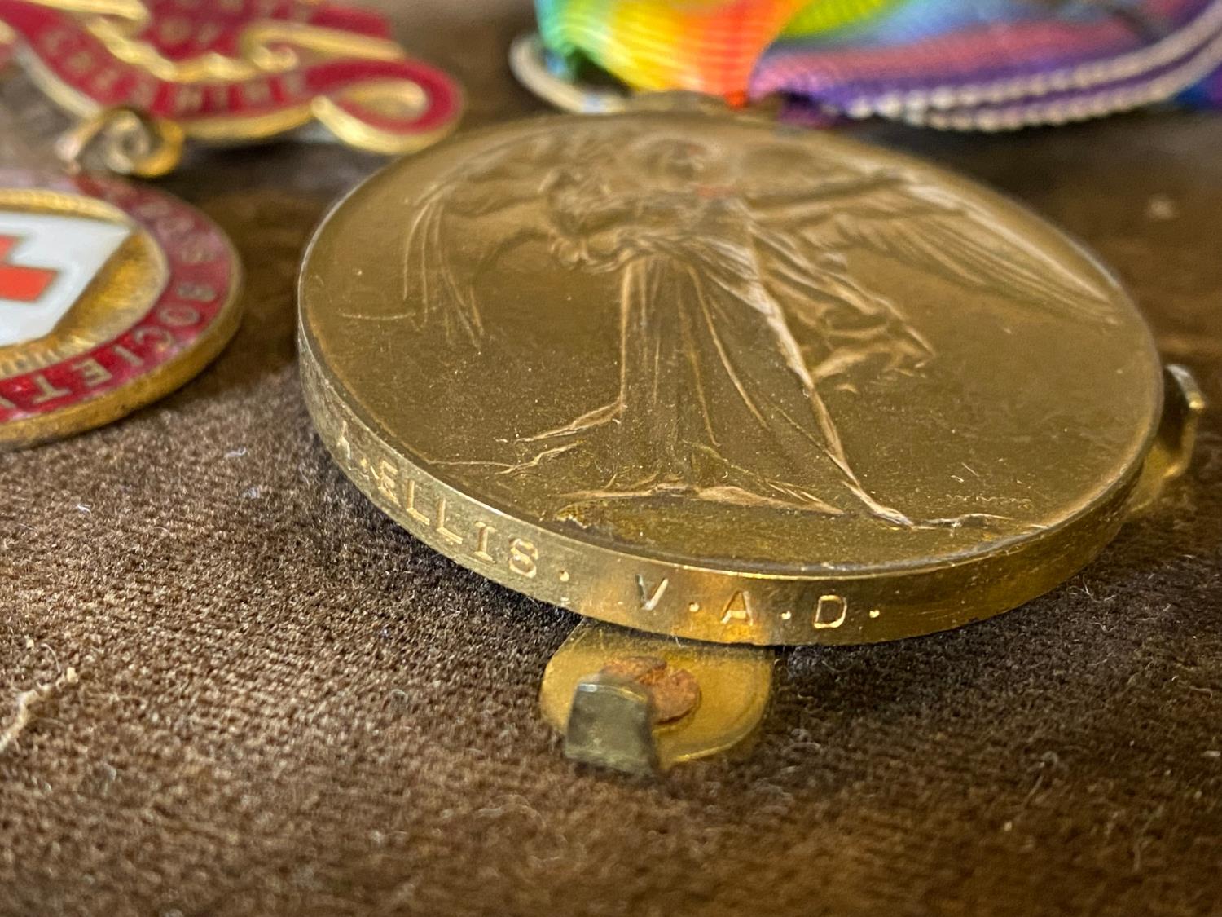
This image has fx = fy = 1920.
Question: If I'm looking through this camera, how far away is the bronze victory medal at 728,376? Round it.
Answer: 3 in

